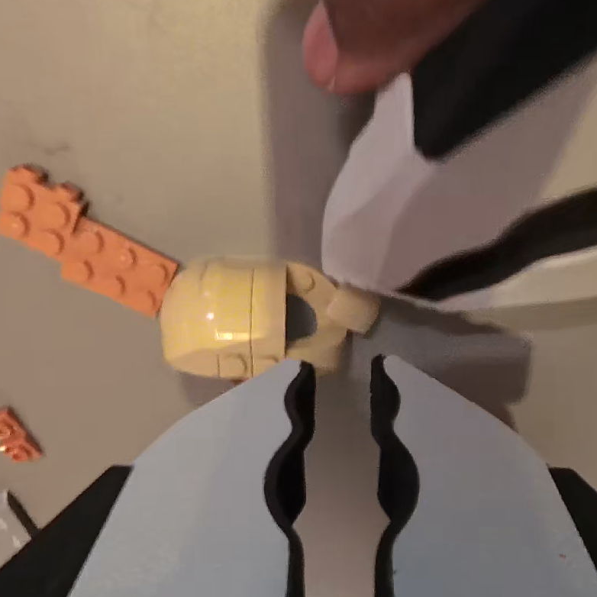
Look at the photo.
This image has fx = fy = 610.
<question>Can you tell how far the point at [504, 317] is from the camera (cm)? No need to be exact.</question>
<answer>17</answer>
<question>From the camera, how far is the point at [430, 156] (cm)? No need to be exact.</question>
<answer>8</answer>
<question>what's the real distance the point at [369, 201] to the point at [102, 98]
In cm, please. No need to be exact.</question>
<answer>8</answer>
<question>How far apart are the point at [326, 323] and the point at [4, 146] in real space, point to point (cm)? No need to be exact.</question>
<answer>8</answer>
